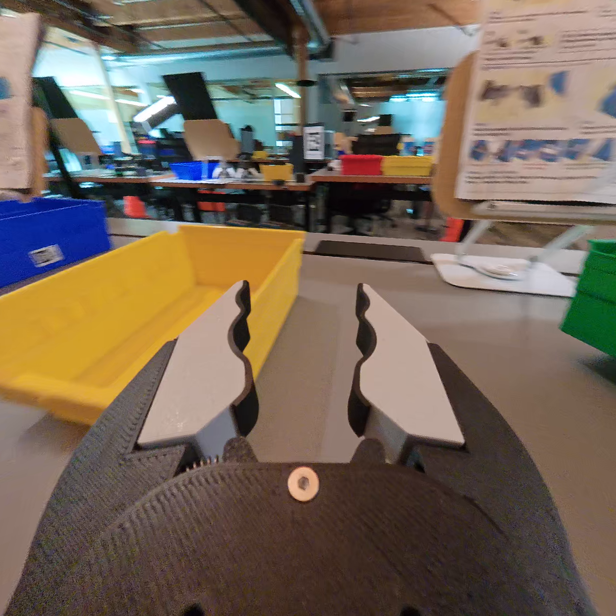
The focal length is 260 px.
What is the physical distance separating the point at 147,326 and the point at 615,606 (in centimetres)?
46.2

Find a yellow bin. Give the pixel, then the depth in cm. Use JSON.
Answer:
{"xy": [233, 253], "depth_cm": 40.6}

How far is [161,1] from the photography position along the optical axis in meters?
4.94

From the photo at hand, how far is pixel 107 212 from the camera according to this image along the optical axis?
285.4 centimetres

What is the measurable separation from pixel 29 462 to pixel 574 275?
825 mm

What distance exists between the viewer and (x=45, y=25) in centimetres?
64.1

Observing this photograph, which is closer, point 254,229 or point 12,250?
point 254,229

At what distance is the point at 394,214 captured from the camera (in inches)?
166.22

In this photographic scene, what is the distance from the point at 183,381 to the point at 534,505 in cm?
8.7

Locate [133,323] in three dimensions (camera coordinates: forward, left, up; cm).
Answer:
(33.9, 22.9, -2.1)

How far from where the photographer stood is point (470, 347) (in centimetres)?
32.5

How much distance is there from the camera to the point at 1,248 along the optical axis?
0.42 m

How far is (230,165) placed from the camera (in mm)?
2064

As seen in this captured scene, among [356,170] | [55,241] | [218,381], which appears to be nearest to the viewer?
[218,381]

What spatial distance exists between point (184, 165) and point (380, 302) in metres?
2.27

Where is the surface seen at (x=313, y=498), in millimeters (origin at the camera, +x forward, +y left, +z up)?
(50, -1, -37)

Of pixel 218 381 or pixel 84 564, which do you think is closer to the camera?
pixel 84 564

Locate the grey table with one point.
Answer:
(466,366)

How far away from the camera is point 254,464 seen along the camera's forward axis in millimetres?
53
